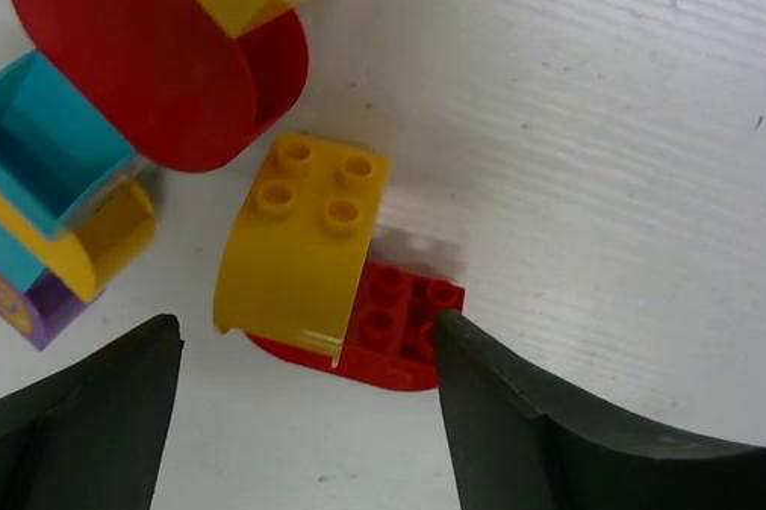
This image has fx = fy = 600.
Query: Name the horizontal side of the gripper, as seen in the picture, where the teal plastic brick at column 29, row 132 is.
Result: Left
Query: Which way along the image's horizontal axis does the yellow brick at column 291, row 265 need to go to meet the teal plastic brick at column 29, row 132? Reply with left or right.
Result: Left
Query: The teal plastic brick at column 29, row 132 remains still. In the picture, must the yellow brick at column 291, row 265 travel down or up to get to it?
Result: Up
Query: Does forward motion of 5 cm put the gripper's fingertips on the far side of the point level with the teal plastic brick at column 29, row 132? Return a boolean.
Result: True
